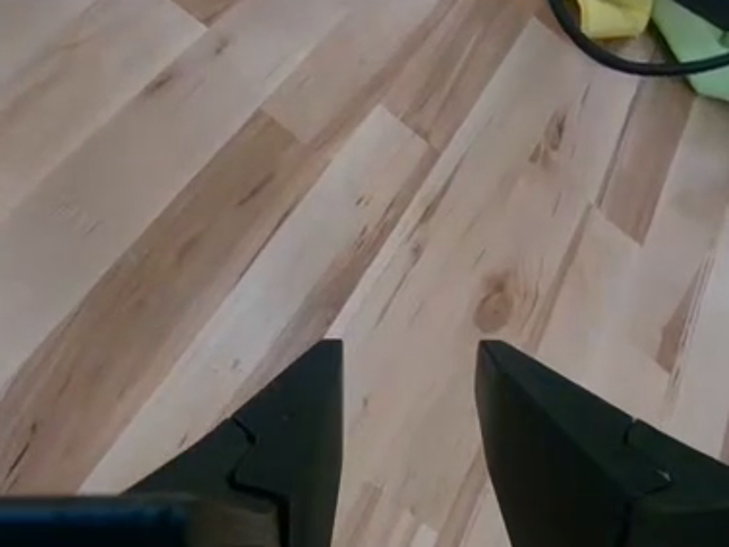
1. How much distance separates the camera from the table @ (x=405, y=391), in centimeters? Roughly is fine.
28
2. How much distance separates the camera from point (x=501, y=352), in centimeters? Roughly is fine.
10
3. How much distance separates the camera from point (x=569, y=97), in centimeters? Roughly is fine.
40
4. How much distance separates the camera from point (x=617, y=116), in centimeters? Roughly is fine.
41
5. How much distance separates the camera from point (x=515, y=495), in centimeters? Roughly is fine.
9
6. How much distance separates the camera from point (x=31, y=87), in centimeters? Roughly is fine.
26
